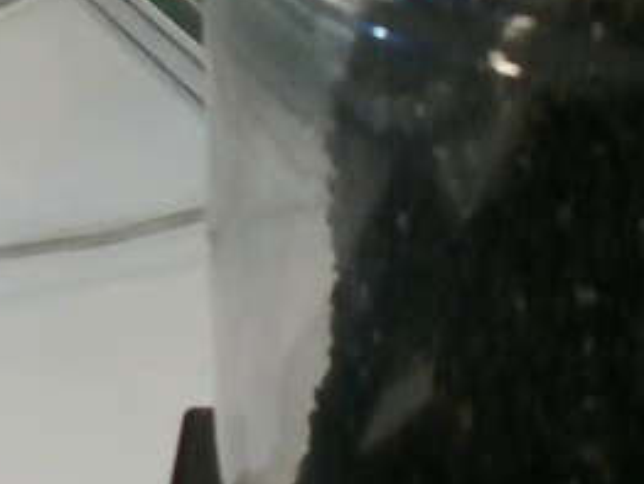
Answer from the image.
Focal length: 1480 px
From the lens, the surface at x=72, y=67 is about 34.1 in away.
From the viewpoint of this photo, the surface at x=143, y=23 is 31.9 in away.
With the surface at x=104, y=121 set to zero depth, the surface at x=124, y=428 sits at -5.8 in.
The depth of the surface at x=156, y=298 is 28.8 in.
